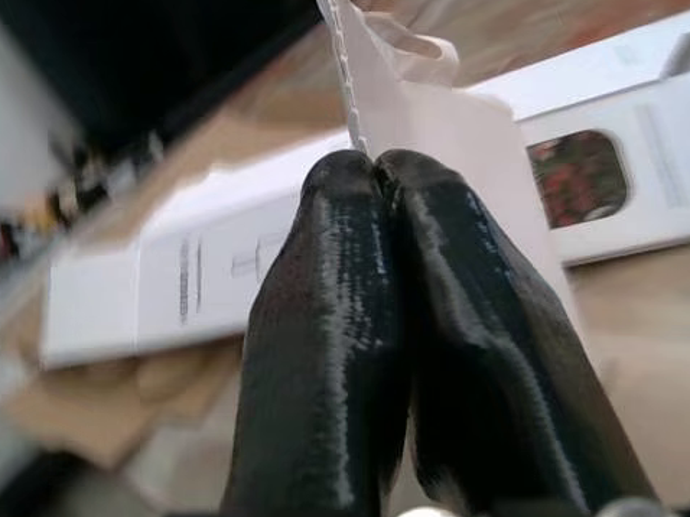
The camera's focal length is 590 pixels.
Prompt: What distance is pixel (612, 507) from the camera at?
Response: The camera sees pixel (612, 507) at a depth of 6.6 cm.

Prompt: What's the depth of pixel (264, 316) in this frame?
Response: The scene depth at pixel (264, 316) is 6.9 cm.

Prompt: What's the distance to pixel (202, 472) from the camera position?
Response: In camera coordinates, pixel (202, 472) has a depth of 22.3 cm.

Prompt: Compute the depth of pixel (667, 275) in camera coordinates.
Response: Pixel (667, 275) sits 18.7 cm from the camera.

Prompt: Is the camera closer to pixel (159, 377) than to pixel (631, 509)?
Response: No

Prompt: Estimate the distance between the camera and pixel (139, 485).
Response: In camera coordinates, pixel (139, 485) has a depth of 23.4 cm.

